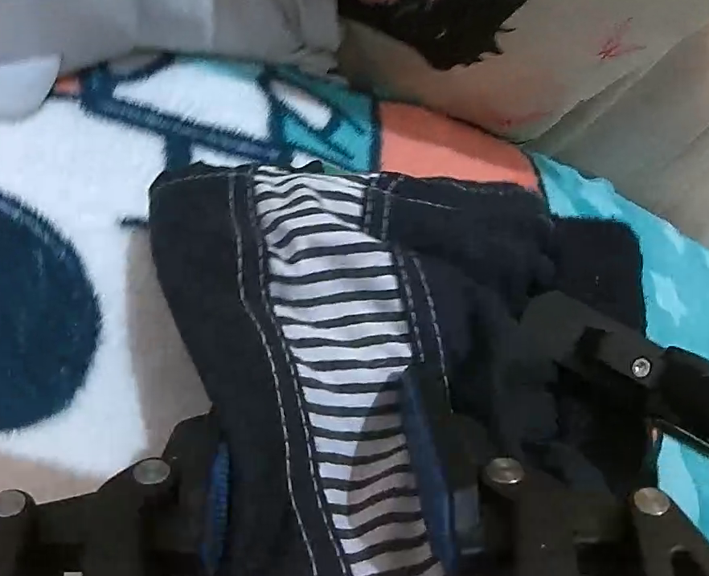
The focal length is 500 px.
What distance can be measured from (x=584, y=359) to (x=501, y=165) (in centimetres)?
20.8

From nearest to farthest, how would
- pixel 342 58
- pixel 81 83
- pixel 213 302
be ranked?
pixel 213 302, pixel 81 83, pixel 342 58

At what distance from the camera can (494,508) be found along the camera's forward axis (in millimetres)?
75

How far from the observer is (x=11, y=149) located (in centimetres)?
15.4

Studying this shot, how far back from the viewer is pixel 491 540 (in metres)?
0.070

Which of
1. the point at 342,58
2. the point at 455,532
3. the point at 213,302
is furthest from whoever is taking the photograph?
the point at 342,58

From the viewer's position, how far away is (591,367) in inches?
4.94

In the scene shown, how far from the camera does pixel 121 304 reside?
0.498ft

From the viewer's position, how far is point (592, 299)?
0.156 meters

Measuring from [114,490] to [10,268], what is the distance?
0.105m

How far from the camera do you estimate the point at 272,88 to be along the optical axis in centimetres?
23.6

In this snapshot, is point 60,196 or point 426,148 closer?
point 60,196

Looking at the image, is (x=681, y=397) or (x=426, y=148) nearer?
(x=681, y=397)

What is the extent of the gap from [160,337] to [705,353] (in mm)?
426

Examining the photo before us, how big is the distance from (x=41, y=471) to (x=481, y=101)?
11.55 inches

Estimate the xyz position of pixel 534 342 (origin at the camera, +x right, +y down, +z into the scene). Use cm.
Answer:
(5.2, 1.6, 13.6)

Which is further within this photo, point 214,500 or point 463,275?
point 463,275

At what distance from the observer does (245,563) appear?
88mm

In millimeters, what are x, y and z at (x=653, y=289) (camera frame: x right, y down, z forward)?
(244, 6, 350)

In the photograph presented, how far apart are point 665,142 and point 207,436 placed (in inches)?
18.36

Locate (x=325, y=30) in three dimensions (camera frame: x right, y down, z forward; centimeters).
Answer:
(-1.5, -13.8, 24.1)

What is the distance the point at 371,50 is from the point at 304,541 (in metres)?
0.248

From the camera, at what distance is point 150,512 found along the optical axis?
71 mm
